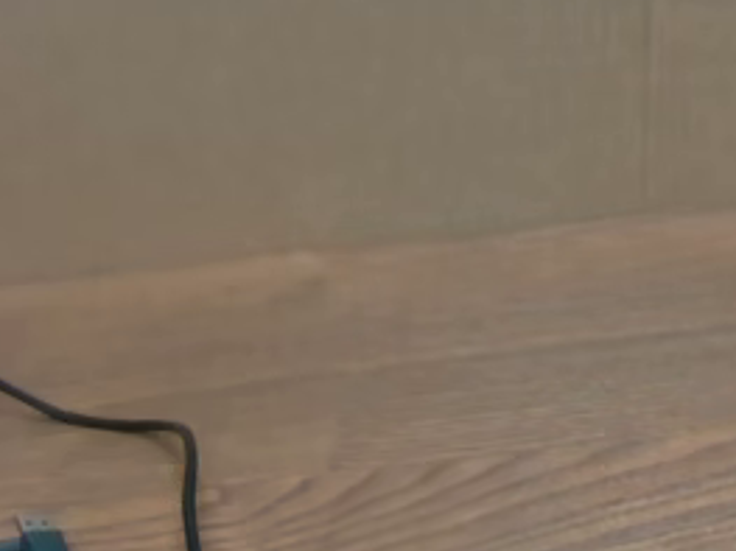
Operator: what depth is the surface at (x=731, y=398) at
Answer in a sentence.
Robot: The z-distance from the camera to the surface at (x=731, y=398) is 16.0 in.
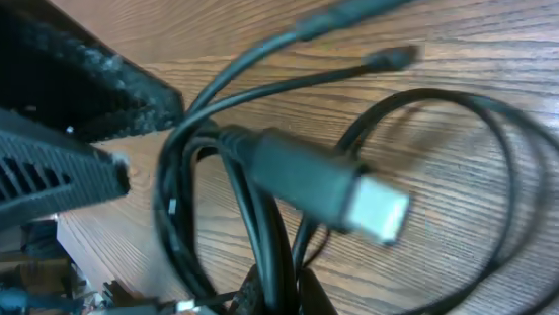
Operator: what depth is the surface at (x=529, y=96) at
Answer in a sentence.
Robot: The z-distance from the camera to the surface at (x=529, y=96) is 6.7 in.
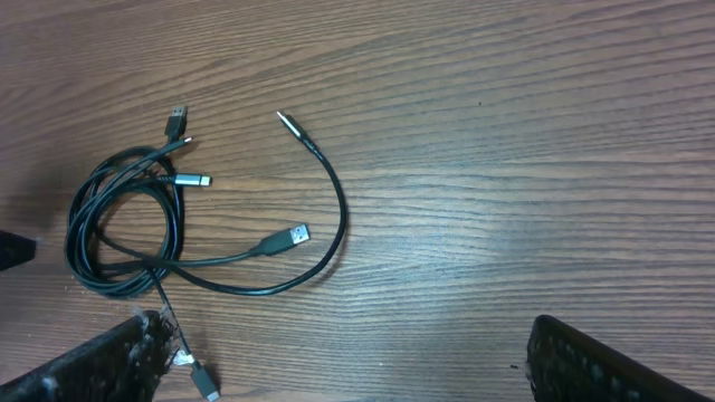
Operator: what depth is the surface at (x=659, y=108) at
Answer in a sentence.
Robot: The z-distance from the camera to the surface at (x=659, y=108) is 9.7 in.
